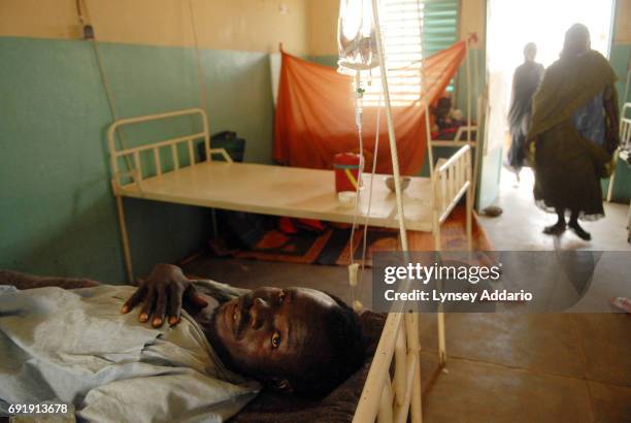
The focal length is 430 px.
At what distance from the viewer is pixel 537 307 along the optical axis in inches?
95.6

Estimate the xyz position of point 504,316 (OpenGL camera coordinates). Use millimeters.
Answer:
(1038, -574, -2365)

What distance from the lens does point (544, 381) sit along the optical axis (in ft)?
6.13

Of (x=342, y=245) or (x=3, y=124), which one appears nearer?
(x=3, y=124)

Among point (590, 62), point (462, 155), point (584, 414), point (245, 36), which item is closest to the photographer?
point (584, 414)

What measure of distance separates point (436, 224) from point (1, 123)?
1.95 m

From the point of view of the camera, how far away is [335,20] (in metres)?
4.47

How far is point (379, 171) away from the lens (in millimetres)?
3686

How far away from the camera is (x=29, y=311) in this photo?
1.06m

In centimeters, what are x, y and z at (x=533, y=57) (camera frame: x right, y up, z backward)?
(196, 139, -388)

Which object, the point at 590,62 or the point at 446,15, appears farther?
the point at 446,15

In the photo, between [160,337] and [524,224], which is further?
[524,224]

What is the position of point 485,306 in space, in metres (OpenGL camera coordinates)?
(0.95, -0.54, -2.42)

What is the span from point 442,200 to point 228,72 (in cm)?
225

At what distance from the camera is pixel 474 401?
69.9 inches

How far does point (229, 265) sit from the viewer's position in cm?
304

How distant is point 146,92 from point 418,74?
2079 millimetres

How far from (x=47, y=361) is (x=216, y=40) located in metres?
2.81

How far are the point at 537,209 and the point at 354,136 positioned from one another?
1836mm

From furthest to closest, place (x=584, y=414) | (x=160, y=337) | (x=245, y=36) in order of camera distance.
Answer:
1. (x=245, y=36)
2. (x=584, y=414)
3. (x=160, y=337)

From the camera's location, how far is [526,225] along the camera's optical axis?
11.9ft

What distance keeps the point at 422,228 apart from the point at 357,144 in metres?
2.06

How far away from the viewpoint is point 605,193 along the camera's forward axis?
3861 millimetres
